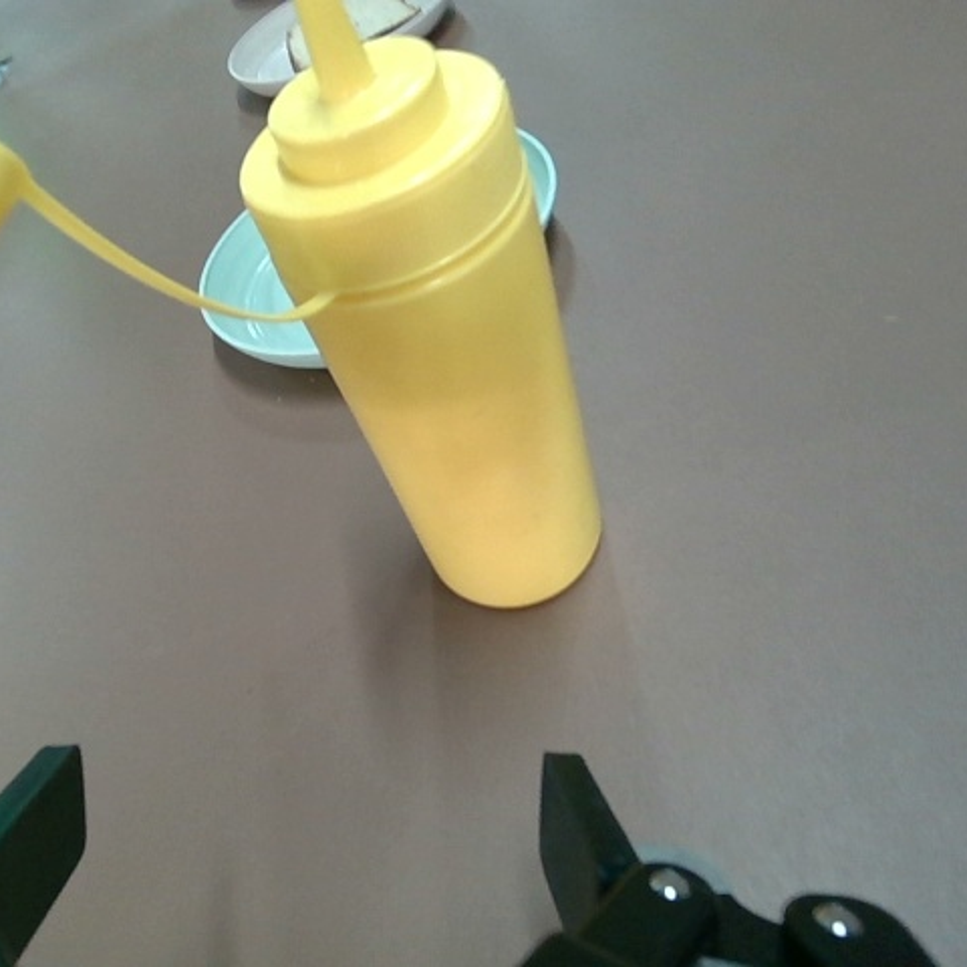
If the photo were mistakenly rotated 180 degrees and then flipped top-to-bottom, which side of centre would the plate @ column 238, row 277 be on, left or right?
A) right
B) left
A) right
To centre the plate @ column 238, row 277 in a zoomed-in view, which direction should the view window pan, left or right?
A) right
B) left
B) left
